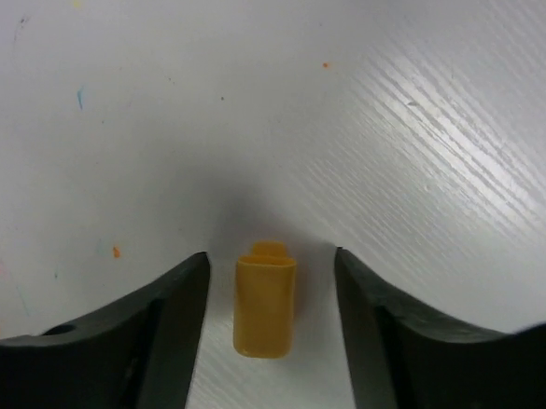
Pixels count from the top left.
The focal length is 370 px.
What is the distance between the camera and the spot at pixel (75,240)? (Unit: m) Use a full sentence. The spot at pixel (75,240) lies at roughly 0.159 metres from the camera.
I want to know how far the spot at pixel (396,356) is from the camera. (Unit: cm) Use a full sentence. The depth of the spot at pixel (396,356) is 6.8 centimetres.
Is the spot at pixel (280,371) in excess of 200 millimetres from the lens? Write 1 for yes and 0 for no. 0
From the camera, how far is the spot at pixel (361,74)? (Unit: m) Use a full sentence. In this image, the depth of the spot at pixel (361,74) is roughly 0.142 metres.
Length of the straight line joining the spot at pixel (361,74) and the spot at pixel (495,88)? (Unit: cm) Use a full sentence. Going straight from the spot at pixel (361,74) to the spot at pixel (495,88) covers 5.2 centimetres.
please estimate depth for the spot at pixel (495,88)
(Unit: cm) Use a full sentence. The depth of the spot at pixel (495,88) is 13.9 centimetres.
